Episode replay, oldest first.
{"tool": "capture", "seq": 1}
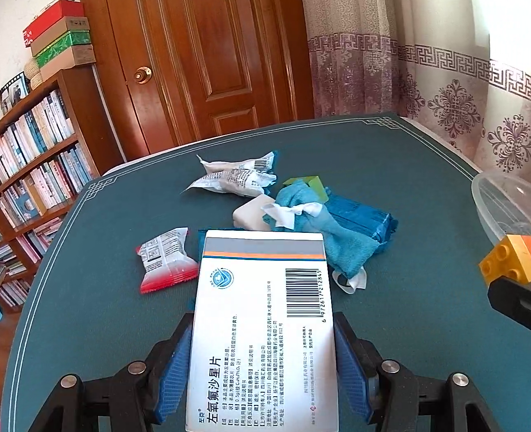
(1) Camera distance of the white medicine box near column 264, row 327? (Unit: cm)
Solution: About 10.0 centimeters
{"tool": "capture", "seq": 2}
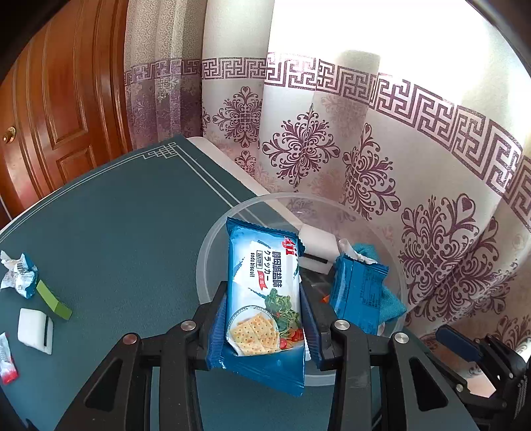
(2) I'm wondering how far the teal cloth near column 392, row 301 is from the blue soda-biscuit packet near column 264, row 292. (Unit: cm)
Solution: About 13.5 centimeters
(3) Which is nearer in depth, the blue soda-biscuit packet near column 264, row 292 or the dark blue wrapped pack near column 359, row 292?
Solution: The blue soda-biscuit packet
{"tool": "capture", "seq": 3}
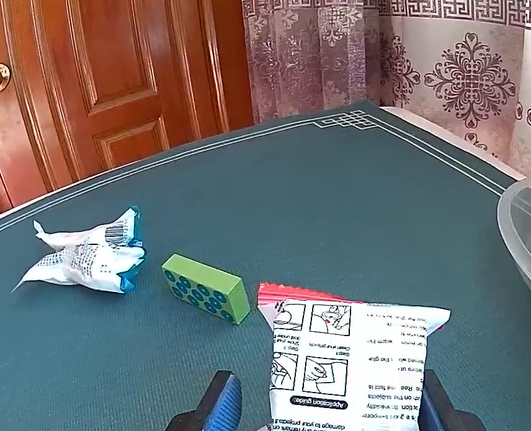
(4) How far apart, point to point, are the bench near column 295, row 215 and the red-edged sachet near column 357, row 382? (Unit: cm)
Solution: About 24.1 centimeters
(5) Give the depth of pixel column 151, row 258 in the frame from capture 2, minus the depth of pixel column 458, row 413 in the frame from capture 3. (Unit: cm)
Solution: 13.4 centimeters
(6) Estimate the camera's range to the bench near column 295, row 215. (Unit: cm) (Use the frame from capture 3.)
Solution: About 33.0 centimeters
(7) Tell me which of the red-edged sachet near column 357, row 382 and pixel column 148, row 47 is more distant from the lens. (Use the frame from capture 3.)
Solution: Pixel column 148, row 47
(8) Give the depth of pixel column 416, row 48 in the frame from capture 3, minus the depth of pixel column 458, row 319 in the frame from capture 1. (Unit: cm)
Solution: 32.1 centimeters
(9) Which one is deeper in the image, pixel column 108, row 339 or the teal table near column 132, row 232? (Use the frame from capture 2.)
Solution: The teal table near column 132, row 232
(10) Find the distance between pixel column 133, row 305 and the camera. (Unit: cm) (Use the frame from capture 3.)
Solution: About 26.3 centimeters
